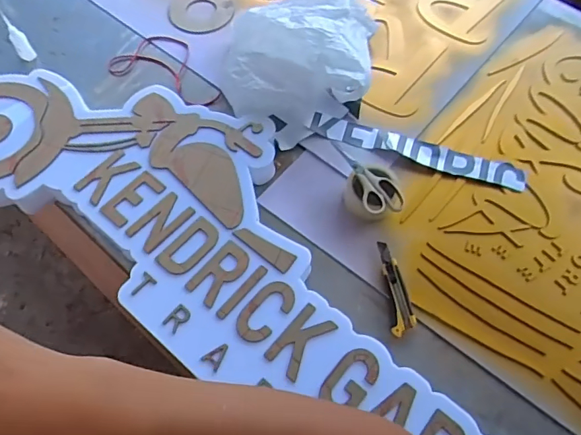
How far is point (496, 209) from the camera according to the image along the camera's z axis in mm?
913

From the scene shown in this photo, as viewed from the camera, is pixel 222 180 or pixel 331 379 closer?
pixel 331 379

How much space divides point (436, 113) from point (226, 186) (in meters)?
0.502

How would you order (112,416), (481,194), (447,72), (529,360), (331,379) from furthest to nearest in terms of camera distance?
(447,72) > (481,194) > (529,360) > (331,379) > (112,416)

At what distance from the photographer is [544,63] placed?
109.7cm

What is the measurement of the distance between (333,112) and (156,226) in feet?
1.477

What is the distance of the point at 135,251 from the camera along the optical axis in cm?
80.4

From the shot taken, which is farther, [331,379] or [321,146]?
[321,146]

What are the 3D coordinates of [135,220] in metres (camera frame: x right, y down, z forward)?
(-0.274, 0.005, 0.832)

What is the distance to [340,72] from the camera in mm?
890

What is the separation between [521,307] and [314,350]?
382 mm

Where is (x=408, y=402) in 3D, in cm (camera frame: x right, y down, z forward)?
(17.5, 27.5, 69.8)

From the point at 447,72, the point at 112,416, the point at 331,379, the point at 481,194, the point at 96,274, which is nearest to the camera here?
the point at 112,416

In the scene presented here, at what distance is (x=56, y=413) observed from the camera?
22.7 centimetres

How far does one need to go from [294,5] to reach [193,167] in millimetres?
404

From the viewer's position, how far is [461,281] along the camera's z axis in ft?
2.823

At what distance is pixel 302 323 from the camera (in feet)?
2.461

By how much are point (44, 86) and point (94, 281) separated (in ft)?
2.724

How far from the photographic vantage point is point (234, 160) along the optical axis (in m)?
0.891

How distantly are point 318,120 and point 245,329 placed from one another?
48.2cm

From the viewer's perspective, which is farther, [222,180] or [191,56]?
[191,56]

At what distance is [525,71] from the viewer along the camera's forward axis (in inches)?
42.76

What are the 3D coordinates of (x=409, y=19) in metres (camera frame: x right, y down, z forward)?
(0.297, -0.494, 1.171)
